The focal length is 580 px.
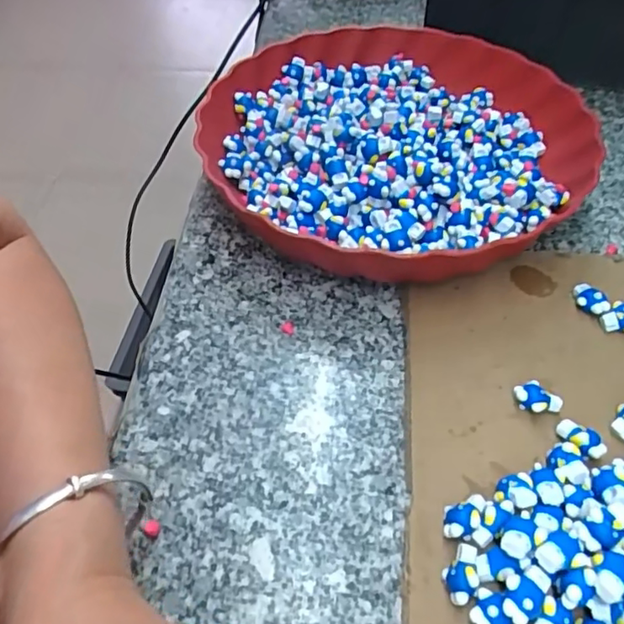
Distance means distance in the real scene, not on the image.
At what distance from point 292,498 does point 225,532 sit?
0.032 m

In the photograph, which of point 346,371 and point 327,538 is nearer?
point 327,538

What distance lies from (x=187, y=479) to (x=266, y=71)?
0.979 ft

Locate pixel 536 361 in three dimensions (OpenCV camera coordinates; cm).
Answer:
(11.7, 2.6, 30.3)

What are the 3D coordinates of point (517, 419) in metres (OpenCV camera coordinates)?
(0.101, 0.052, 0.284)

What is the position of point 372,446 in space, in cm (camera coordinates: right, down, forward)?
(2.9, 6.5, 27.8)

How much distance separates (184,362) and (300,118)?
191mm

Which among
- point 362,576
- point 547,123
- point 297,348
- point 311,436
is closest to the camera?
point 362,576

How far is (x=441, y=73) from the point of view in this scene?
45.6 centimetres

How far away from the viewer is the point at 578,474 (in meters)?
0.252

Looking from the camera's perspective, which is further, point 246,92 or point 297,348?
point 246,92

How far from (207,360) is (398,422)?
10.5 cm

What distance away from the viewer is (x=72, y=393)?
0.240 m

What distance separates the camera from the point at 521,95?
43.3 centimetres

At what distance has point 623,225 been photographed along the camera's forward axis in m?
0.378

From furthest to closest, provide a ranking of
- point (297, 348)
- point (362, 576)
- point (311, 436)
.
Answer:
point (297, 348), point (311, 436), point (362, 576)

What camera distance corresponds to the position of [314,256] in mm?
314

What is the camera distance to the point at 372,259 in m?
0.295

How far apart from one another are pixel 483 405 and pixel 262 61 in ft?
0.954

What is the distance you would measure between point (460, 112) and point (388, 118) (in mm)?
68

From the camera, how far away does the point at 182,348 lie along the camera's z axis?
12.38 inches

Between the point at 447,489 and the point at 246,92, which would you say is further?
the point at 246,92

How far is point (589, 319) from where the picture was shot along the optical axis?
12.68 inches
